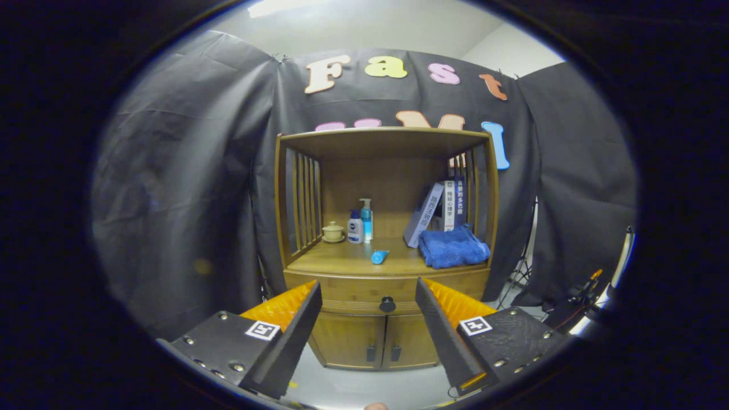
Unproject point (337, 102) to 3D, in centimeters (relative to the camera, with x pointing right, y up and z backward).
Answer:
(-15.0, 61.3, -74.5)

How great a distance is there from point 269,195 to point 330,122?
1.560 ft

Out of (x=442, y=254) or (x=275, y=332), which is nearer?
(x=275, y=332)

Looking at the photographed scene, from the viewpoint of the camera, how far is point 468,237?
18.57 inches

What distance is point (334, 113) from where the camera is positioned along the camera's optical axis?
75.4cm

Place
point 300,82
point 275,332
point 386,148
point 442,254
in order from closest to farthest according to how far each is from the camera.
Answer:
point 275,332 → point 442,254 → point 386,148 → point 300,82

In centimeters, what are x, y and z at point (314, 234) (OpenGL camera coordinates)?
(-20.0, -9.3, -67.0)

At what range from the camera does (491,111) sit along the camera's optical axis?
2.347 feet

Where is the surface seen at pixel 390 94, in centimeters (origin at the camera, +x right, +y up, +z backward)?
(10.9, 66.1, -72.9)

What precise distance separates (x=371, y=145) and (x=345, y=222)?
1.245ft

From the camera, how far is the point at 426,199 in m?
0.61

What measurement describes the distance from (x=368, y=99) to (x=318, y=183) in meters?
0.52

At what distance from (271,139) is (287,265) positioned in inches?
26.53

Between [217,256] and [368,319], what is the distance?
0.64m

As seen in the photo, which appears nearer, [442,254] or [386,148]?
[442,254]

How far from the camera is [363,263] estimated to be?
478 millimetres

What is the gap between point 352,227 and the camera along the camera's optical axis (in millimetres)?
673

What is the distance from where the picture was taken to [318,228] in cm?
71.0

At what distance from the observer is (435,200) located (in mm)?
578

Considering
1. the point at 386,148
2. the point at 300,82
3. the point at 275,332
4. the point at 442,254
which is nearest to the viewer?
the point at 275,332

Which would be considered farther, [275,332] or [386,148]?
[386,148]

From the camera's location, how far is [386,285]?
16.08 inches

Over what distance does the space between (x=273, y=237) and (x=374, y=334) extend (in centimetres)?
62.5
